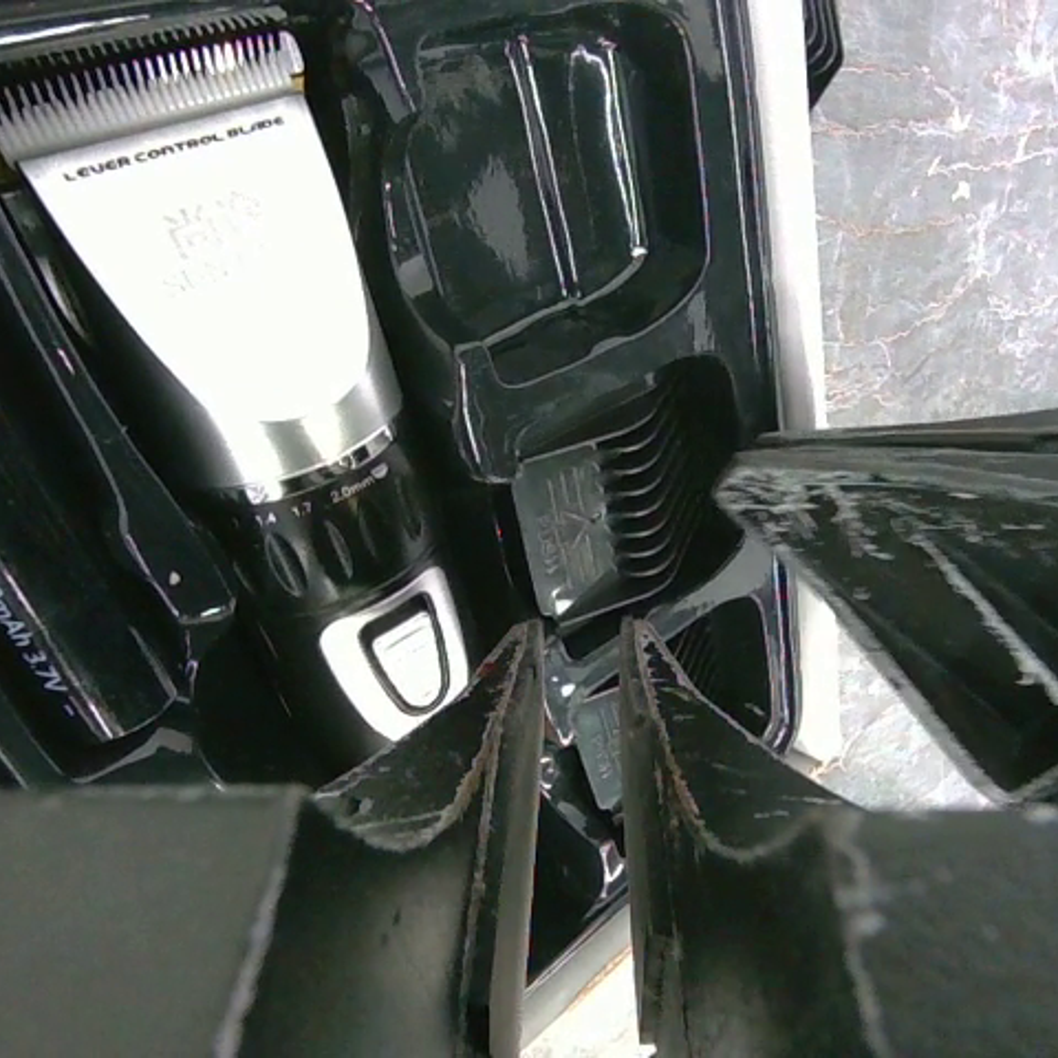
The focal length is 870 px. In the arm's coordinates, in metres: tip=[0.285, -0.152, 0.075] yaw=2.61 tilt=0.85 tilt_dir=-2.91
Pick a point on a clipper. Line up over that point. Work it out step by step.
Clipper: at (206, 287)
Going straight down, the gripper lands at: (507, 600)
Gap right in the image ≈ -0.048 m
Gap up in the image ≈ 0.060 m
Image right, in the arm's axes = (cos(yaw), sin(yaw)) = (cos(2.61), sin(2.61)) = (-0.862, 0.507)
Image up, in the arm's axes = (-sin(yaw), cos(yaw)) = (-0.507, -0.862)
Move = gap right × image right + gap up × image up = -0.048 × (-0.862, 0.507) + 0.060 × (-0.507, -0.862) = (0.011, -0.076) m
Target = tip + move = (0.285, -0.152) + (0.011, -0.076) = (0.296, -0.228) m
Length of the move = √(0.011² + (-0.076)²) = 0.077 m
Lined up before the move (within 0.02 m)? 0.077 ≥ 0.02, so no
